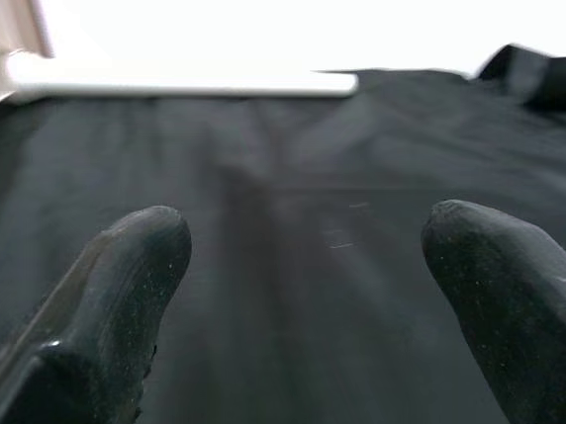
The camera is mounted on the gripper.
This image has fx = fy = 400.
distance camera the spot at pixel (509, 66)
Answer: About 567 mm from the camera.
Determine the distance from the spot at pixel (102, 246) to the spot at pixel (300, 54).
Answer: My estimate is 503 mm.
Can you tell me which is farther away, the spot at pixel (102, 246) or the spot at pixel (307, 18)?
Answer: Farther: the spot at pixel (307, 18)
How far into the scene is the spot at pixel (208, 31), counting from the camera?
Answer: It's about 489 mm away.
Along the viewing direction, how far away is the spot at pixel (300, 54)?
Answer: About 524 mm.
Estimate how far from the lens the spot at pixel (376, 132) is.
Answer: 391 mm or so.
